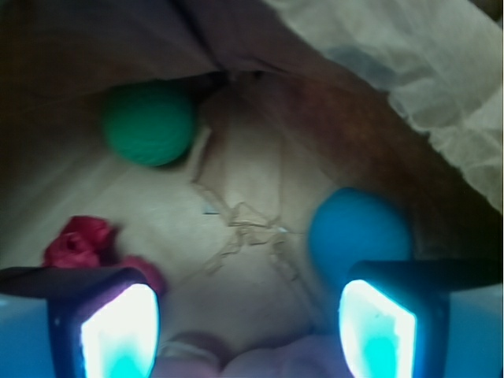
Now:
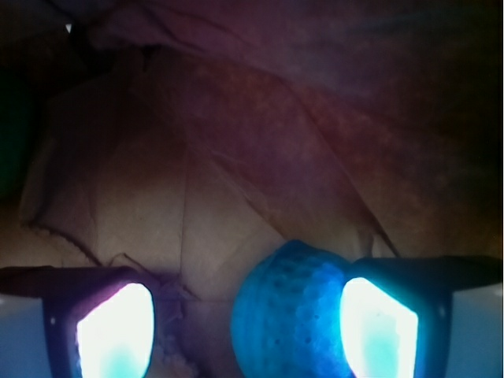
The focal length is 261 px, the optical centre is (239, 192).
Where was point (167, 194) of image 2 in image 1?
[269, 165]
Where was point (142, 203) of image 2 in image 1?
[254, 170]
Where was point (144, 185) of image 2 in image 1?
[254, 159]
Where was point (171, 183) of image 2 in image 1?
[271, 158]
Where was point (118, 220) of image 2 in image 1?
[239, 181]
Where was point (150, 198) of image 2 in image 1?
[258, 167]
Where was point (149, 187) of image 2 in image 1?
[257, 160]
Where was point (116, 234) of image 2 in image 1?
[238, 190]
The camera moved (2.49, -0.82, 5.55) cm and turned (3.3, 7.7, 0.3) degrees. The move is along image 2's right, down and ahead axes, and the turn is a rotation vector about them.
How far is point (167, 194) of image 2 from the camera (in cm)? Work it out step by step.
In image 1: (269, 165)
Lens distortion: small
Corrected for the turn = (269, 165) rotated by (-3.3, -7.7, -0.3) degrees = (234, 180)
Disparity in x = 234 - 167 = 67 px
Pixels from centre = 234 - 239 = -5 px
Depth = (focal length * move right - pixels from centre * move ahead) / disparity = (261 * 2.49 - (-5) * 5.55) / 67 = (649.89 - (-27.75)) / 67 = 677.64 / 67 = 10.1 cm
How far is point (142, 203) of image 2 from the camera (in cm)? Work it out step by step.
In image 1: (254, 170)
Lens distortion: small
Corrected for the turn = (254, 170) rotated by (-3.3, -7.7, -0.3) degrees = (219, 185)
Disparity in x = 219 - 142 = 77 px
Pixels from centre = 219 - 239 = -20 px
Depth = (focal length * move right - pixels from centre * move ahead) / disparity = (261 * 2.49 - (-20) * 5.55) / 77 = (649.89 - (-111)) / 77 = 760.89 / 77 = 9.9 cm
